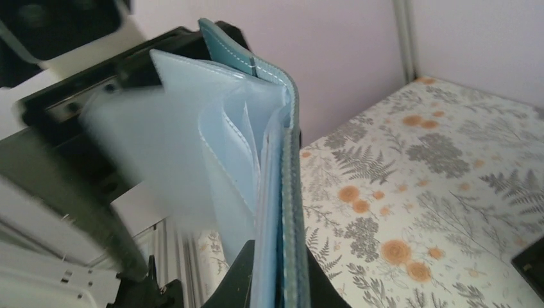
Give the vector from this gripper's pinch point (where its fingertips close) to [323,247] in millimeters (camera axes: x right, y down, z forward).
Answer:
(85, 124, 382)

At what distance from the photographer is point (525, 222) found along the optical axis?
37.7 cm

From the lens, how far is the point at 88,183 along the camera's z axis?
13.9cm

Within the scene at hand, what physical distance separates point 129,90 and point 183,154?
4.2 cm

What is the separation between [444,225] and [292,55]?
1.474ft

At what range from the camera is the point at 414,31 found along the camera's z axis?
67.2 cm

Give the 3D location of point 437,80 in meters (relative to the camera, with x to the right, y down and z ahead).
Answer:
(0.413, -0.191, 0.685)

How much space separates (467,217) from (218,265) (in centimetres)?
44.0

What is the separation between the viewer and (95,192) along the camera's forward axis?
0.137m

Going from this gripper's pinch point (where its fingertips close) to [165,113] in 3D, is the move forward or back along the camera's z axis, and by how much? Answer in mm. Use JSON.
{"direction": "forward", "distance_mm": 48}

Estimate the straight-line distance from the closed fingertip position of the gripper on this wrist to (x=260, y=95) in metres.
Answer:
0.065

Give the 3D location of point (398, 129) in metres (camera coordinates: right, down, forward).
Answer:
(0.280, -0.060, 0.616)

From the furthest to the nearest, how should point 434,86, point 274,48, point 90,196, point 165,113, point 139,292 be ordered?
point 434,86, point 274,48, point 139,292, point 165,113, point 90,196

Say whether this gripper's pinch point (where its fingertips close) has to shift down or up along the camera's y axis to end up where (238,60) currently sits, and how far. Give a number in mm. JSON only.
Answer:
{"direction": "up", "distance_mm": 81}

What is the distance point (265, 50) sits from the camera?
1.955 feet

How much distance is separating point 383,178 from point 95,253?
0.724 m

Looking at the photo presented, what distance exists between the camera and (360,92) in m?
0.734

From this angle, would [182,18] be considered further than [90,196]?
Yes

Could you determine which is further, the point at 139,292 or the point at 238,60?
the point at 139,292

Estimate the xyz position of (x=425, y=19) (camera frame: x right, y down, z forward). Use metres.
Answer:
(0.350, -0.315, 0.628)

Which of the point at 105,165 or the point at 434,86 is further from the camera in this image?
the point at 434,86

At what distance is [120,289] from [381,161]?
1.659ft

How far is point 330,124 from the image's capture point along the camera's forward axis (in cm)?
75.1

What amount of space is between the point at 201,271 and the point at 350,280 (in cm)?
29.4

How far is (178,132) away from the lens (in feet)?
0.481

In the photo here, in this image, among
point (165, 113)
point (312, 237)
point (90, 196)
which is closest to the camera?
point (90, 196)

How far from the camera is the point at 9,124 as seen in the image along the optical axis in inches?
20.05
